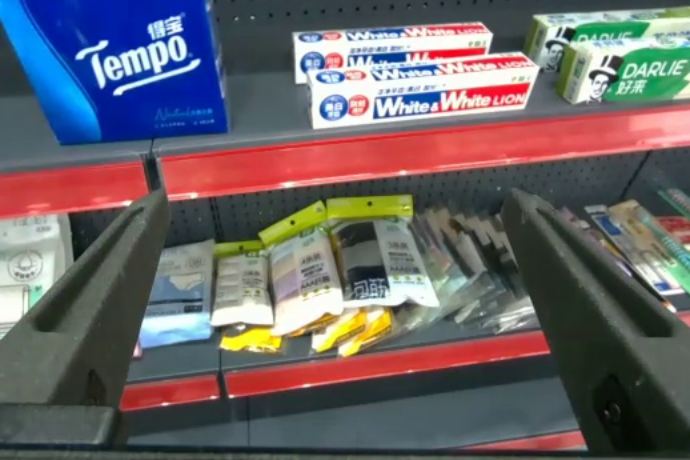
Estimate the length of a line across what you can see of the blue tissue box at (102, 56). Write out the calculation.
Actual size: about 15.9 cm
Opposite edges: (22, 62), (216, 49)
Size in pixels = sqrt((216 - 22)^2 + (62 - 49)^2) = 194 px
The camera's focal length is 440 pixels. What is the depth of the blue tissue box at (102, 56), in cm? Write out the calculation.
Depth = focal length * actual size / size in pixels = 440 * 15.9 / 194 = 36.1 cm
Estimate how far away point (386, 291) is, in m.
0.645
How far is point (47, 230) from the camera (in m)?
0.725
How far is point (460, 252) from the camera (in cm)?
75.9
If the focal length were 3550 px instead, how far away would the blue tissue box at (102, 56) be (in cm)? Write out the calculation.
Depth = focal length * actual size / size in pixels = 3550 * 15.9 / 194 = 291.0 cm
